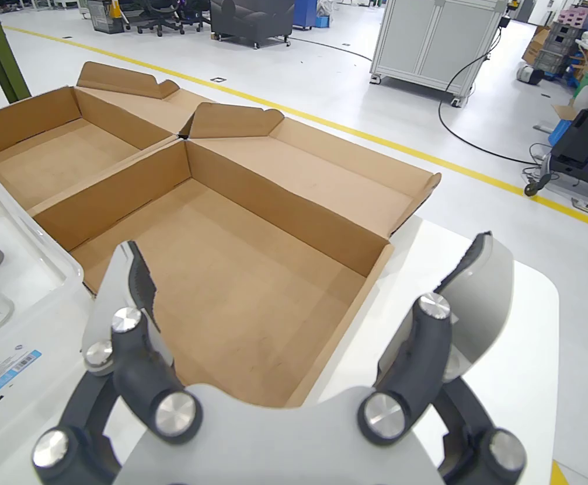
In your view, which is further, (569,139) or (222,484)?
(569,139)

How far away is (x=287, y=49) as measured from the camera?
3467 millimetres

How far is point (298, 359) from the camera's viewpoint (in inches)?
10.77

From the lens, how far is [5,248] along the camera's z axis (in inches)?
13.18

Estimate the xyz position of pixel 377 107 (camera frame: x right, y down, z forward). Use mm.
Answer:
(712, -1166, 2328)

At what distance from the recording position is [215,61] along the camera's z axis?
9.187 feet

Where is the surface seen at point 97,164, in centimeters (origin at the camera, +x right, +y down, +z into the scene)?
(-33.0, -12.9, 44.8)

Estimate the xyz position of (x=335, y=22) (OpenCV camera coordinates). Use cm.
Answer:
(82.2, -446.6, 525.9)

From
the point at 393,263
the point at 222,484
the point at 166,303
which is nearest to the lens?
the point at 222,484

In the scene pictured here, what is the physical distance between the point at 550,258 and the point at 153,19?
5110 mm

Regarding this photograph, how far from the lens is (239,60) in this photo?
2.87 meters

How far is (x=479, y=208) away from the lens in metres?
1.48

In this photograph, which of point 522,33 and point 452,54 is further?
point 522,33

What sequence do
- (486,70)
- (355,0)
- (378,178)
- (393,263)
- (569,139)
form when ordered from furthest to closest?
1. (355,0)
2. (486,70)
3. (569,139)
4. (378,178)
5. (393,263)

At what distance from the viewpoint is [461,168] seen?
1.75m

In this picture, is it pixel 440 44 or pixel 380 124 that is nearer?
pixel 380 124

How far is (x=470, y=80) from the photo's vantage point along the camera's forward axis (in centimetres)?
237.2

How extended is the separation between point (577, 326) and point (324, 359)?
1.37 metres

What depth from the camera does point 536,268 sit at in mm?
1218

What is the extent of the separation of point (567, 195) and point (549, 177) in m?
0.33

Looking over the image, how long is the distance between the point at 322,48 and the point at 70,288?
175.57 inches

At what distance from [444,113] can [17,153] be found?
9.311ft

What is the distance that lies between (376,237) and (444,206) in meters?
1.35
